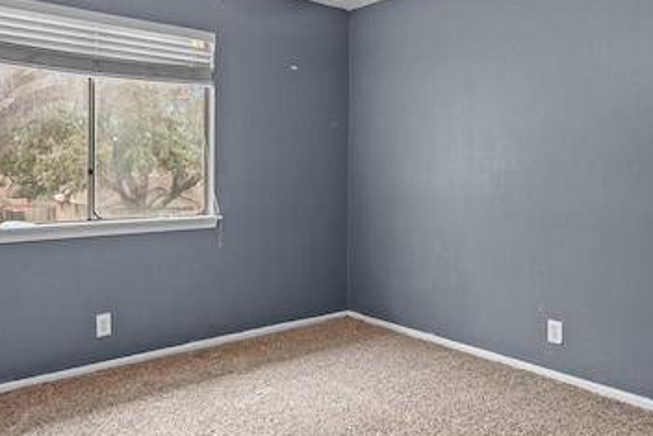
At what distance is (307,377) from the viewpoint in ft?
10.8

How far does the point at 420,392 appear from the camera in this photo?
10.2 feet

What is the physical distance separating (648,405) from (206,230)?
2.52 meters

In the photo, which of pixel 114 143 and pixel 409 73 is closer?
pixel 114 143

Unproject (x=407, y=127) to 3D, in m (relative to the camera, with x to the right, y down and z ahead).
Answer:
(0.55, -0.62, 4.07)

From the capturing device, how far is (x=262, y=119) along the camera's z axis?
156 inches

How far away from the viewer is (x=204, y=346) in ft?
12.4

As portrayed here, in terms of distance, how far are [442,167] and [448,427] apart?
171 centimetres

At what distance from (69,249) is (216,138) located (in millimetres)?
1114

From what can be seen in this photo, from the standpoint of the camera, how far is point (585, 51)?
3111 mm

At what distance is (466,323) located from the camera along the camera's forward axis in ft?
12.5

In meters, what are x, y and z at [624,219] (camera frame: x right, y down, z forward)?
(1.46, 0.00, 3.03)

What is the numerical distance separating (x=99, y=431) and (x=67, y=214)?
1.23 metres

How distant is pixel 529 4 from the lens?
333cm

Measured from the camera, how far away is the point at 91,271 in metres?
3.27

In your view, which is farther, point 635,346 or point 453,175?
point 453,175

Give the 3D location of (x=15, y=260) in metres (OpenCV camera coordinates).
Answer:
(-1.58, 0.21, 3.00)

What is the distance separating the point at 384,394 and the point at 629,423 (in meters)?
1.08

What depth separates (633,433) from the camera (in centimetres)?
270

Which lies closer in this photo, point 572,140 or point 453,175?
point 572,140

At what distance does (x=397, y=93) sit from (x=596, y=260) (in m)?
1.69
